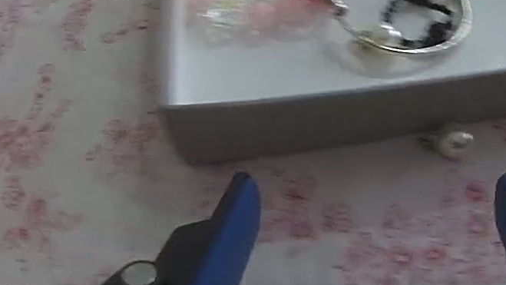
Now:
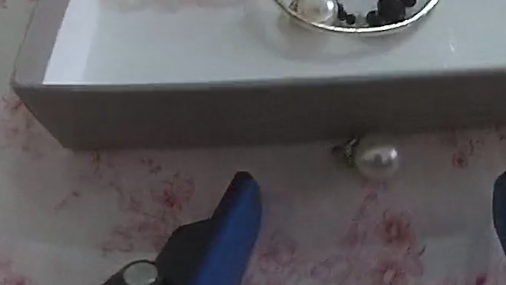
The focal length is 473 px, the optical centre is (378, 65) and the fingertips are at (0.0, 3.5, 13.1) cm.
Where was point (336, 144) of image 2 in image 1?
[417, 135]
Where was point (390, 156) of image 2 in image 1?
[465, 138]
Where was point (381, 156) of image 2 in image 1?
[458, 139]
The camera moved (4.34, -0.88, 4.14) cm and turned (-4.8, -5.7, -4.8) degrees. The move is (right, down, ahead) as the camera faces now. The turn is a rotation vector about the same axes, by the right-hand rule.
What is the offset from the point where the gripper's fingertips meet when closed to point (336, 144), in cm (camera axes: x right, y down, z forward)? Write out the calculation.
Same point in image 1: (417, 135)
Lens distortion: small
Without the rotation = (417, 135) rotated by (4.8, 5.7, 4.8) degrees = (460, 101)
Shift in x = 460 - 336 = 124 px
Pixels from centre = 460 - 378 = 82 px
Depth = (focal length * move right - pixels from centre * move ahead) / shift = (473 * 4.34 - 82 * 4.14) / 124 = (2052.82 - 339.48) / 124 = 1713.34 / 124 = 13.8 cm
Right of the camera = (x - centre x) * depth / focal length = (336 - 378) * 13.8 / 473 = -1.2 cm
Down from the camera = (y - centre y) * depth / focal length = (144 - 65) * 13.8 / 473 = 2.3 cm
From the fingertips = (right, down, depth) - fingertips = (-1.2, 2.3, 13.8) - (0.0, 3.5, 13.1) = (-1.2, -1.2, 0.7) cm
Between the fingers? maybe
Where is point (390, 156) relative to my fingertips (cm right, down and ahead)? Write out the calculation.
Same point in image 1: (465, 138)
Lens distortion: small
Without the rotation = (465, 138) rotated by (4.8, 5.7, 4.8) degrees = (509, 108)
Shift in x = 509 - 390 = 119 px
Pixels from centre = 509 - 378 = 131 px
Depth = (focal length * move right - pixels from centre * move ahead) / shift = (473 * 4.34 - 131 * 4.14) / 119 = (2052.82 - 542.34) / 119 = 1510.48 / 119 = 12.7 cm
Right of the camera = (x - centre x) * depth / focal length = (390 - 378) * 12.7 / 473 = 0.3 cm
Down from the camera = (y - centre y) * depth / focal length = (156 - 65) * 12.7 / 473 = 2.4 cm
From the fingertips = (right, down, depth) - fingertips = (0.3, 2.4, 12.7) - (0.0, 3.5, 13.1) = (0.3, -1.1, -0.4) cm
Between the fingers? maybe
